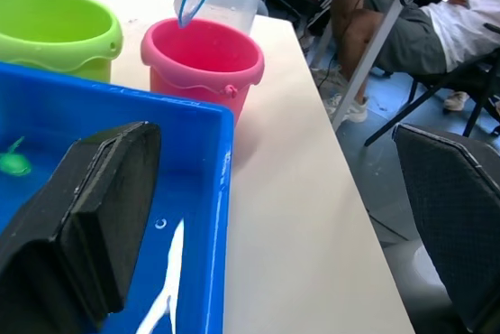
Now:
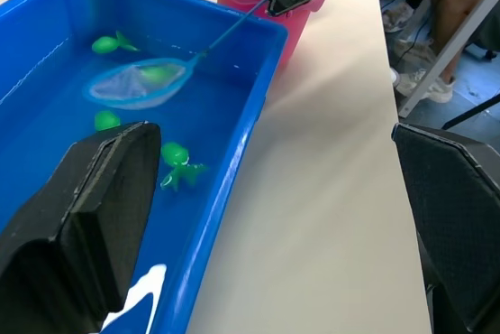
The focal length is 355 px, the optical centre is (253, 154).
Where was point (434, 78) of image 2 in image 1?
[350, 102]
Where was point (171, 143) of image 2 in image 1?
hidden
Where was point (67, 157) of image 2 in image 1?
on the gripper
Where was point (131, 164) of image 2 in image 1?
on the gripper
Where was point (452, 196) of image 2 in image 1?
on the gripper
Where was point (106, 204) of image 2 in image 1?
on the gripper
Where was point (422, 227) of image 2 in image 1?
on the gripper
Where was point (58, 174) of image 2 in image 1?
on the gripper
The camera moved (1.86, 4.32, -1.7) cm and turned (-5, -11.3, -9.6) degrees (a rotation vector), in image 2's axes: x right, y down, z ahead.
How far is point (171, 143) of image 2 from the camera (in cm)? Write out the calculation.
Same point in image 1: hidden, so can't triangulate
Depth ≈ 25.7 cm
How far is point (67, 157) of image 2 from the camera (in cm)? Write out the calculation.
Same point in image 1: it moves with the camera, so can't triangulate
Depth ≈ 6.9 cm
